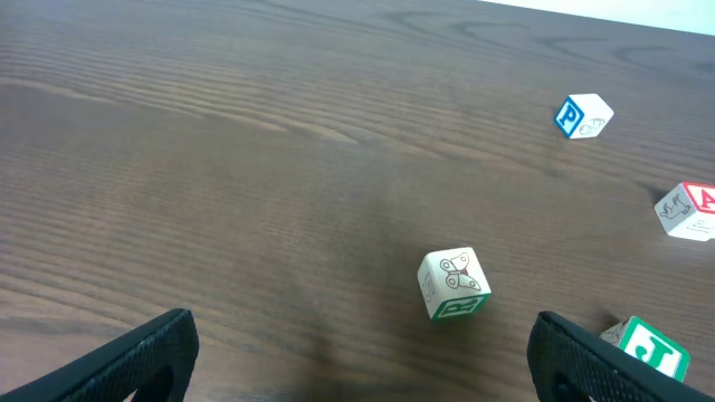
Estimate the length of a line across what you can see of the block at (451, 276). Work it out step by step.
Actual size ≈ 3.9 cm
Endpoints: (443, 250), (463, 314)
Apparent size = √((463 − 443)² + (314 − 250)²) = 67 px
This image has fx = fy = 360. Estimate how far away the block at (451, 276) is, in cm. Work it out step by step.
Depth = focal length × actual size ÷ apparent size = 360 × 3.9 ÷ 67 = 21.0 cm
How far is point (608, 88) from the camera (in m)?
0.398
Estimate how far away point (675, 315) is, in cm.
23.2
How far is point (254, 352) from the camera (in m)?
0.199
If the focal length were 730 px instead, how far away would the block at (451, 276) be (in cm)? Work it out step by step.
Depth = focal length × actual size ÷ apparent size = 730 × 3.9 ÷ 67 = 42.5 cm
